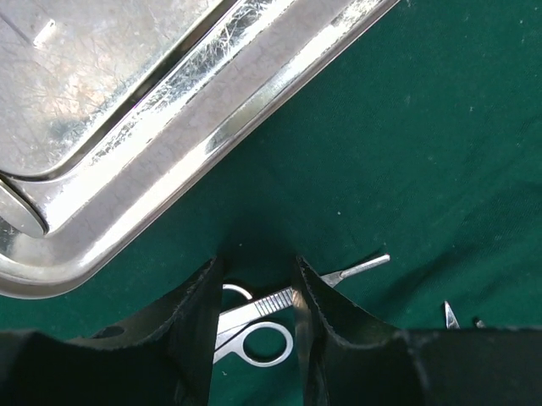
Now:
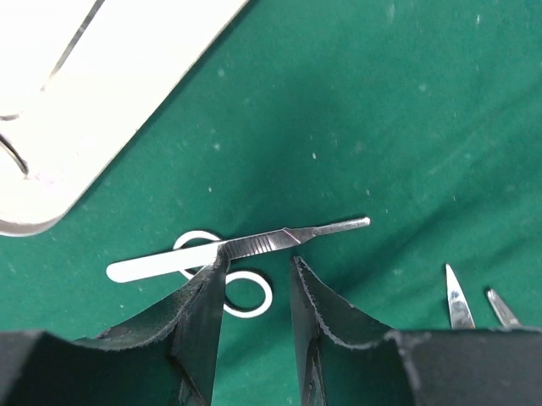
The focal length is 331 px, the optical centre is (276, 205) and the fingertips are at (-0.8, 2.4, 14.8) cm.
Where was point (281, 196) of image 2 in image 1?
[308, 249]
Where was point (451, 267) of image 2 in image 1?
[449, 303]
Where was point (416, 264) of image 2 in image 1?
[422, 303]
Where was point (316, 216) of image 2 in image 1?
[339, 265]
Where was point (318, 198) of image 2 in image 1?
[341, 249]
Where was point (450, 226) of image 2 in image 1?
[451, 269]
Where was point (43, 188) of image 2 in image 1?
[68, 246]
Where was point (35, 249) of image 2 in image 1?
[45, 310]
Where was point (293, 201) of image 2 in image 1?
[319, 253]
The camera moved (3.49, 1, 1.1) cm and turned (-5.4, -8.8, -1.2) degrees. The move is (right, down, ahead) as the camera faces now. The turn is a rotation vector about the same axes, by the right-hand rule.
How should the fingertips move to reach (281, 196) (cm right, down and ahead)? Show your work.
Same point in image 1: (308, 249)
Lens distortion: small
Corrected for the turn = (308, 249) rotated by (5.4, 8.8, 1.2) degrees = (359, 219)
Parallax in x = 359 - 281 = 78 px
Pixels from centre = 359 - 276 = 83 px
Depth = (focal length × move right - pixels from centre × move ahead) / parallax = (331 × 3.49 - 83 × 1.1) / 78 = (1155.19 - 91.3) / 78 = 1063.89 / 78 = 13.6 cm
Right of the camera = (x - centre x) × depth / focal length = (281 - 276) × 13.6 / 331 = 0.2 cm
Down from the camera = (y - centre y) × depth / focal length = (196 - 205) × 13.6 / 331 = -0.4 cm
Offset = (right, down, depth) - fingertips = (0.2, -0.4, 13.6) - (-0.8, 2.4, 14.8) = (1.0, -2.8, -1.2) cm
If I closed now, would that point be between the fingertips? no
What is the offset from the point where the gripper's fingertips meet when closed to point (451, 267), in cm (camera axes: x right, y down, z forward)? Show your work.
Same point in image 1: (449, 303)
Lens distortion: small
Corrected for the turn = (449, 303) rotated by (5.4, 8.8, 1.2) degrees = (512, 282)
Parallax in x = 512 - 451 = 61 px
Pixels from centre = 512 - 276 = 236 px
Depth = (focal length × move right - pixels from centre × move ahead) / parallax = (331 × 3.49 - 236 × 1.1) / 61 = (1155.19 - 259.6) / 61 = 895.59 / 61 = 14.7 cm
Right of the camera = (x - centre x) × depth / focal length = (451 - 276) × 14.7 / 331 = 7.8 cm
Down from the camera = (y - centre y) × depth / focal length = (267 - 205) × 14.7 / 331 = 2.8 cm
Offset = (right, down, depth) - fingertips = (7.8, 2.8, 14.7) - (-0.8, 2.4, 14.8) = (8.6, 0.4, -0.1) cm
If I closed now, would that point be between the fingertips? no
